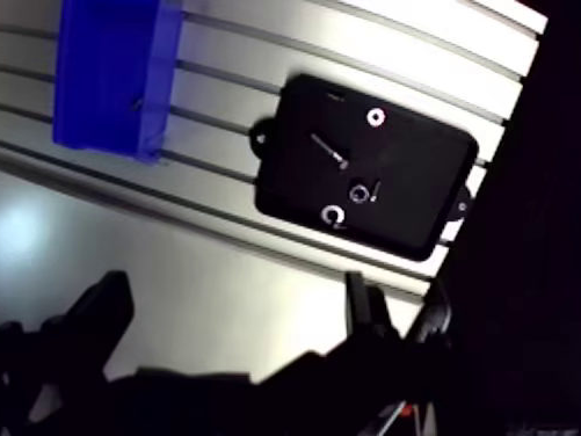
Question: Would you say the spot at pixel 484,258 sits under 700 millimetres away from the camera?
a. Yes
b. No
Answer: b

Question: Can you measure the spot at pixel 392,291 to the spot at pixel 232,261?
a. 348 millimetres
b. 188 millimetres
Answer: b

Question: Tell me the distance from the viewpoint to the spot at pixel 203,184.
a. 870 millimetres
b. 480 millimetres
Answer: b

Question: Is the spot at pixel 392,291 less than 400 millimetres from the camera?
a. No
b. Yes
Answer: a

